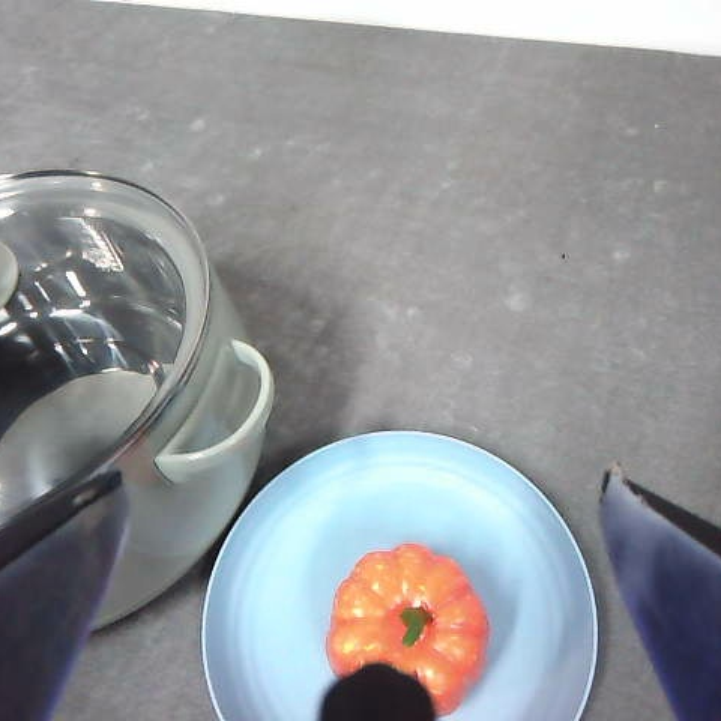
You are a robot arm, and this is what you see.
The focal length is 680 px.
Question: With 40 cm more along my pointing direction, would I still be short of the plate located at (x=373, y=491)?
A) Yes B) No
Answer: B)

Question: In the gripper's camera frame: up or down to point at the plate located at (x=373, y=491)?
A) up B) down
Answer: B)

